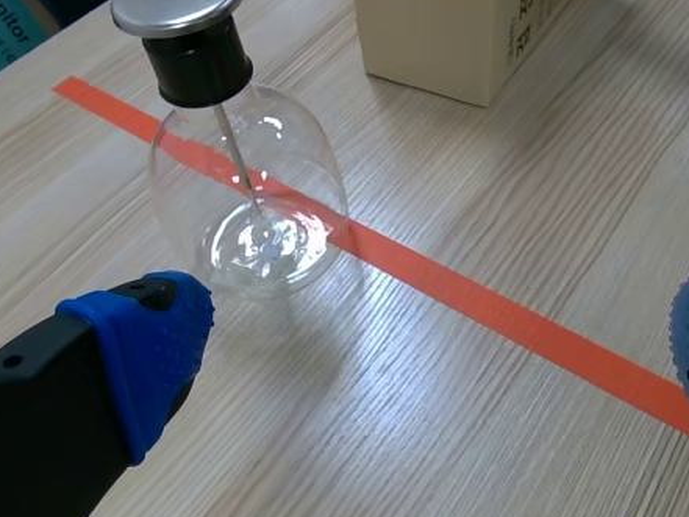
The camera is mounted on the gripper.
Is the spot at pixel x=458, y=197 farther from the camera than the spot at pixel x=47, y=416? yes
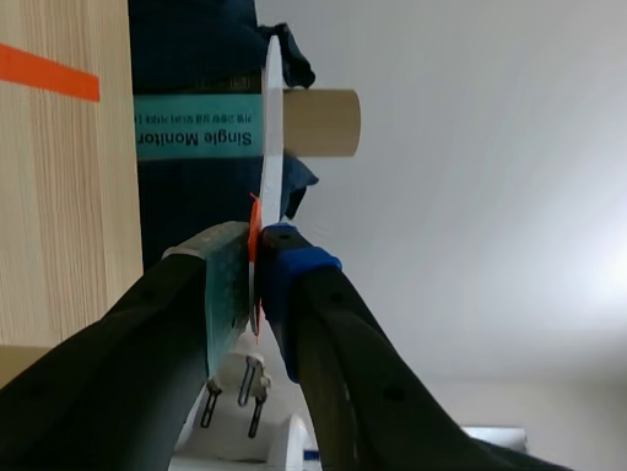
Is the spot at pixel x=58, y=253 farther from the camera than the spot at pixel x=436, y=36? no
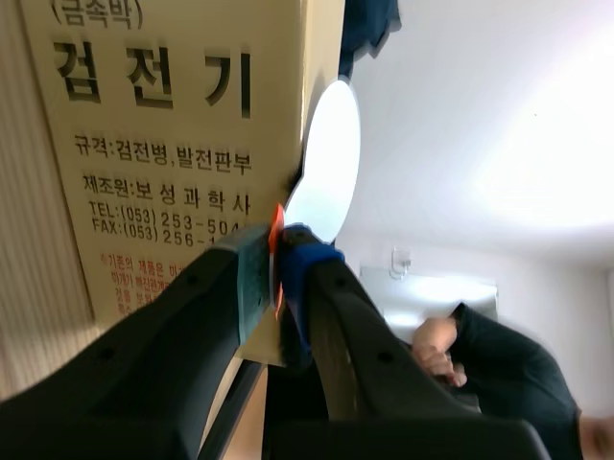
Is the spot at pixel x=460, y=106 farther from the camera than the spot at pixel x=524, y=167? no
